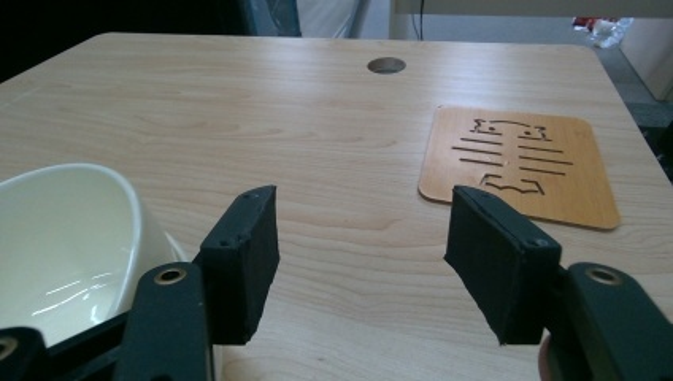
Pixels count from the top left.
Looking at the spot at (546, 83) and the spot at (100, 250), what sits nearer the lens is the spot at (100, 250).
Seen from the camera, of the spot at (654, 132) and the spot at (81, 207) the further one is the spot at (654, 132).
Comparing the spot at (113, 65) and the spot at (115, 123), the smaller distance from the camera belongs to the spot at (115, 123).
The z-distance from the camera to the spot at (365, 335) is 20.0 cm.
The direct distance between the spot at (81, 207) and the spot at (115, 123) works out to 30.8 cm.
